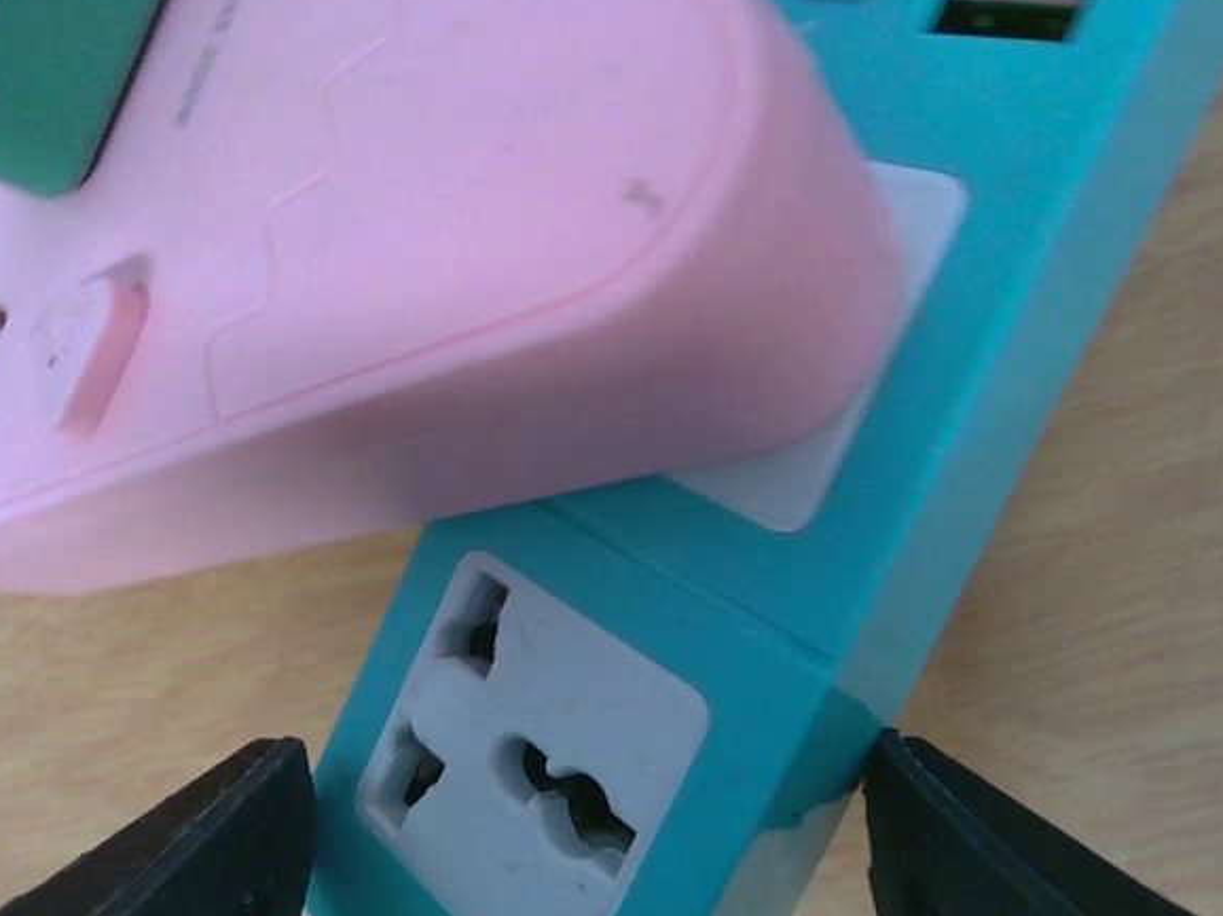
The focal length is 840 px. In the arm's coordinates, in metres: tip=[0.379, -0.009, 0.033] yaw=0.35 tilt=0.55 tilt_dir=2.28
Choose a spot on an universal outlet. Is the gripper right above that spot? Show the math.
Universal outlet: pixel (525, 783)
Spot straight below the gripper: (587, 783)
Gap right in the image ≈ -0.003 m
Gap up in the image ≈ 0.002 m
Image right, in the arm's axes = (cos(yaw), sin(yaw)) = (cos(0.35), sin(0.35)) = (0.939, 0.343)
Image up, in the arm's axes = (-sin(yaw), cos(yaw)) = (-0.343, 0.939)
Move = gap right × image right + gap up × image up = -0.003 × (0.939, 0.343) + 0.002 × (-0.343, 0.939) = (-0.004, 0.001) m
Target = tip + move = (0.379, -0.009) + (-0.004, 0.001) = (0.375, -0.008) m
Length of the move = √((-0.004)² + 0.001²) = 0.004 m
Lined up (within 0.02 m)? 0.004 < 0.02, so yes
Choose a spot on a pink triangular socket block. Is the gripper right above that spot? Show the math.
Pink triangular socket block: pixel (398, 263)
Spot straight below the gripper: (587, 783)
Gap right in the image ≈ -0.004 m
Gap up in the image ≈ 0.046 m
Image right, in the arm's axes = (cos(yaw), sin(yaw)) = (cos(0.35), sin(0.35)) = (0.939, 0.343)
Image up, in the arm's axes = (-sin(yaw), cos(yaw)) = (-0.343, 0.939)
Move = gap right × image right + gap up × image up = -0.004 × (0.939, 0.343) + 0.046 × (-0.343, 0.939) = (-0.020, 0.042) m
Target = tip + move = (0.379, -0.009) + (-0.020, 0.042) = (0.359, 0.033) m
Length of the move = √((-0.020)² + 0.042²) = 0.047 m
Lined up (within 0.02 m)? 0.047 ≥ 0.02, so no
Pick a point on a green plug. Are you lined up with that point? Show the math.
Green plug: pixel (7, 72)
Spot straight below the gripper: (587, 783)
Gap right in the image ≈ -0.045 m
Gap up in the image ≈ 0.069 m
Image right, in the arm's axes = (cos(yaw), sin(yaw)) = (cos(0.35), sin(0.35)) = (0.939, 0.343)
Image up, in the arm's axes = (-sin(yaw), cos(yaw)) = (-0.343, 0.939)
Move = gap right × image right + gap up × image up = -0.045 × (0.939, 0.343) + 0.069 × (-0.343, 0.939) = (-0.066, 0.049) m
Target = tip + move = (0.379, -0.009) + (-0.066, 0.049) = (0.313, 0.040) m
Length of the move = √((-0.066)² + 0.049²) = 0.082 m
Lined up (within 0.02 m)? 0.082 ≥ 0.02, so no
